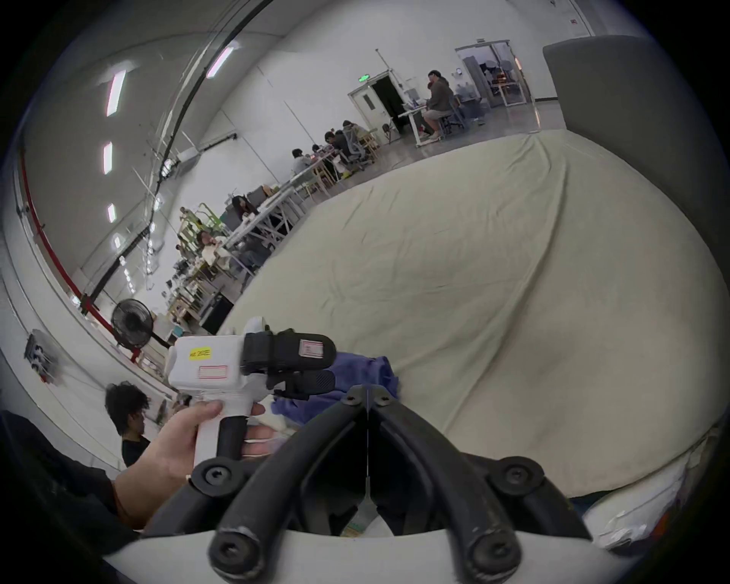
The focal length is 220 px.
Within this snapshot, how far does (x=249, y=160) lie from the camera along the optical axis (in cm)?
724.4

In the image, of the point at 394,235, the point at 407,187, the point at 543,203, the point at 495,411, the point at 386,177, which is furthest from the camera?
the point at 386,177

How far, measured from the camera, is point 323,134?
602.6cm

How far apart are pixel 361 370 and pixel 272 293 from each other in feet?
2.286

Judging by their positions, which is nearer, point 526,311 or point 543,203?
point 526,311

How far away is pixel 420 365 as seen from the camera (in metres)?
0.350

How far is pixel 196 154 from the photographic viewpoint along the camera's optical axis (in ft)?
13.786

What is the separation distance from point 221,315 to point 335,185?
405.3 cm

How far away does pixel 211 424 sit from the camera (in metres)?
0.167

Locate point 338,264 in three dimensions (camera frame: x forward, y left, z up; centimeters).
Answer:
(74.5, 9.0, 9.7)

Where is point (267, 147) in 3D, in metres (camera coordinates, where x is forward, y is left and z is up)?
(6.706, 3.844, 5.682)

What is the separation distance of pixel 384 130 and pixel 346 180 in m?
2.826

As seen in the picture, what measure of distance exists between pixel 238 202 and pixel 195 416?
3495 millimetres

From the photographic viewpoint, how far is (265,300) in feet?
2.952

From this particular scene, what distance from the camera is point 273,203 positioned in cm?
143.9

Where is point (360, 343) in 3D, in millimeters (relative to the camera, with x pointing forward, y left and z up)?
(460, 10, -110)

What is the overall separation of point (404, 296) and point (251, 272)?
8.948ft

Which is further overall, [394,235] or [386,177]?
[386,177]

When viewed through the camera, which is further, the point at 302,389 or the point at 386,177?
the point at 386,177

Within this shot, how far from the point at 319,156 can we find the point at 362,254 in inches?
191.73

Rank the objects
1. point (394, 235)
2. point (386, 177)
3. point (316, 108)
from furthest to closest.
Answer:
1. point (316, 108)
2. point (386, 177)
3. point (394, 235)

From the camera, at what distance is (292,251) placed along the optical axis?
1130mm

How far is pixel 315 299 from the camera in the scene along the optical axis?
2.221 feet
